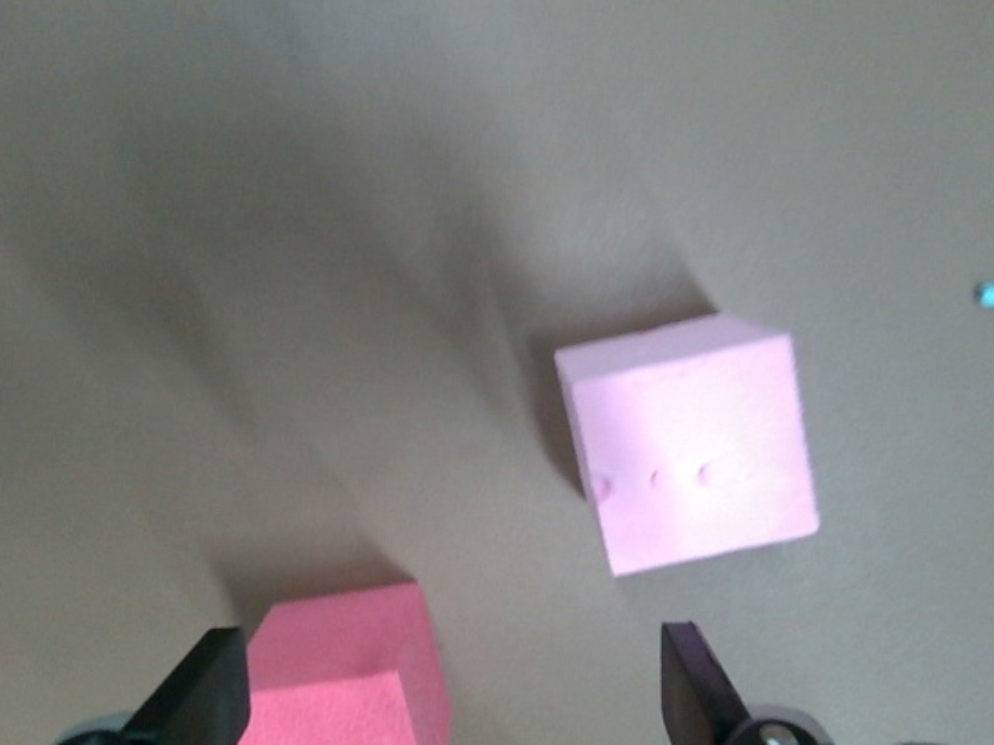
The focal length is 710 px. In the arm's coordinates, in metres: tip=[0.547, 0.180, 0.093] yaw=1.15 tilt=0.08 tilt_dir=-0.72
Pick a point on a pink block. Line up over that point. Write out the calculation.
Pink block: at (696, 438)
Where the gripper would land: (476, 486)
Error right in the image ≈ 0.066 m
Error up in the image ≈ 0.034 m
Image right, in the arm's axes = (cos(yaw), sin(yaw)) = (cos(1.15), sin(1.15)) = (0.408, 0.913)
Image up, in the arm's axes = (-sin(yaw), cos(yaw)) = (-0.913, 0.408)
Move = error right × image right + error up × image up = 0.066 × (0.408, 0.913) + 0.034 × (-0.913, 0.408) = (-0.004, 0.074) m
New position = tip + move = (0.547, 0.180) + (-0.004, 0.074) = (0.543, 0.254) m
Distance to move = √((-0.004)² + 0.074²) = 0.074 m
Lined up already (within 0.02 m)? 0.074 ≥ 0.02, so no
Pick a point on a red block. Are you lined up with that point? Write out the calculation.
Red block: at (355, 691)
Where the gripper would land: (476, 486)
Error right in the image ≈ -0.036 m
Error up in the image ≈ -0.045 m
Image right, in the arm's axes = (cos(yaw), sin(yaw)) = (cos(1.15), sin(1.15)) = (0.408, 0.913)
Image up, in the arm's axes = (-sin(yaw), cos(yaw)) = (-0.913, 0.408)
Move = error right × image right + error up × image up = -0.036 × (0.408, 0.913) + (-0.045) × (-0.913, 0.408) = (0.026, -0.051) m
New position = tip + move = (0.547, 0.180) + (0.026, -0.051) = (0.573, 0.129) m
Distance to move = √(0.026² + (-0.051)²) = 0.057 m
Lined up (within 0.02 m)? 0.057 ≥ 0.02, so no
